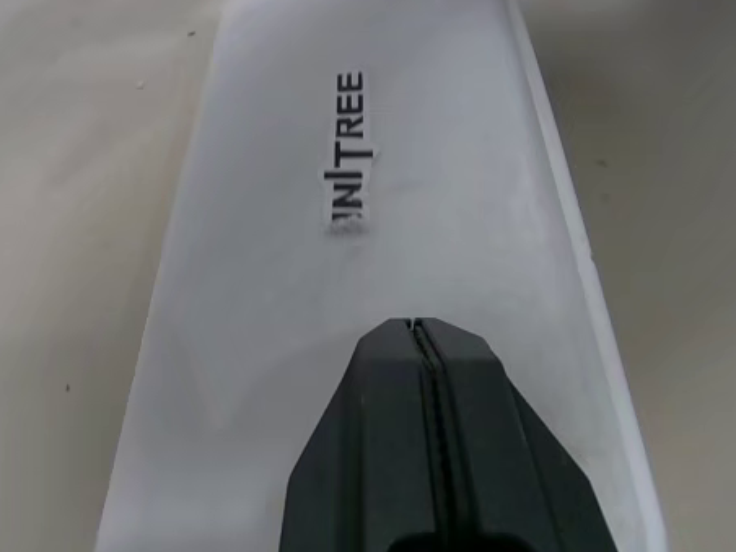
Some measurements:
depth of the point at (140, 401)
In cm, please. Digits only. 10.9
Given the point at (191, 443) and the UNITREE lettering near (346, 176), return the one closer to the camera. point at (191, 443)
How much deeper does the point at (445, 0) sit in the image than the point at (543, 318)? In cm, please. Digits only. 5.1
What's the distance between the point at (564, 510) and the UNITREE lettering near (346, 176)? In cm, please. Digits only. 8.2
